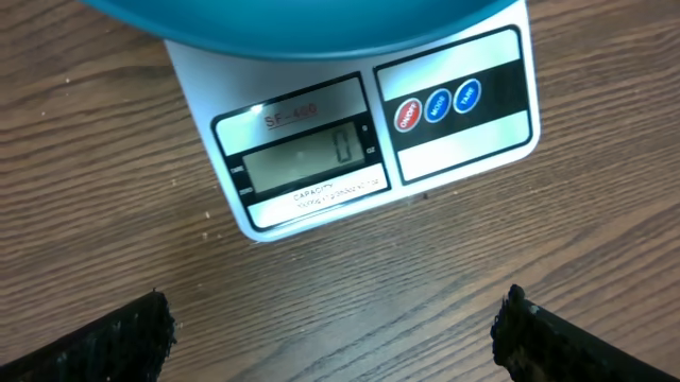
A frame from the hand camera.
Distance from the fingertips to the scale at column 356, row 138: 8.5 centimeters.
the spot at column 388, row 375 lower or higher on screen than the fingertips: Lower.
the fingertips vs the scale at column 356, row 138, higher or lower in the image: Lower.
